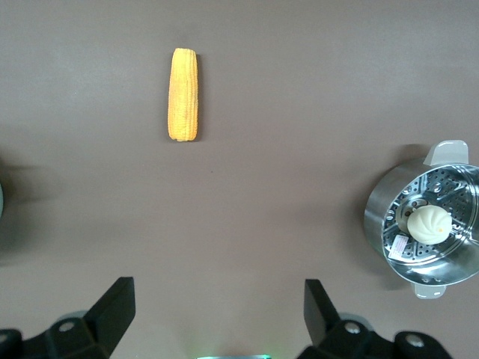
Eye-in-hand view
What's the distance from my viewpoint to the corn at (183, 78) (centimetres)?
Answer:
~48.0 cm
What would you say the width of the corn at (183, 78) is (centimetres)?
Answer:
~4.8 cm
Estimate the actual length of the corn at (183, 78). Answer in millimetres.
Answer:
~152 mm
